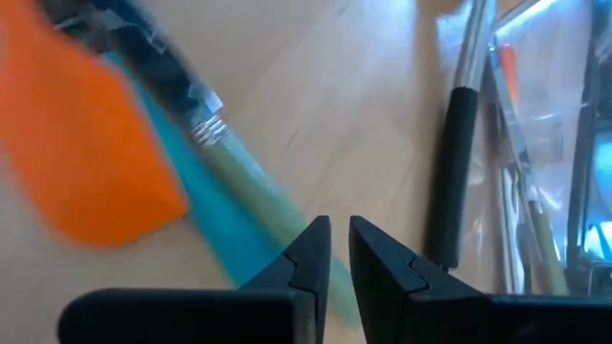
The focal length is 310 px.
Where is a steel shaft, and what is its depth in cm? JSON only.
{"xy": [471, 50], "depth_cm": 20.1}
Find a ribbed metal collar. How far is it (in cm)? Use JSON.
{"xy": [208, 131], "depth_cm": 11.3}
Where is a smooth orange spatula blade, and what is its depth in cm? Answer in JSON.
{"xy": [91, 162], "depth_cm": 9.3}
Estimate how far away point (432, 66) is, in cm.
20.6
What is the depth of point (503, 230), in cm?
20.2
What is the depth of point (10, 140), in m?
0.087
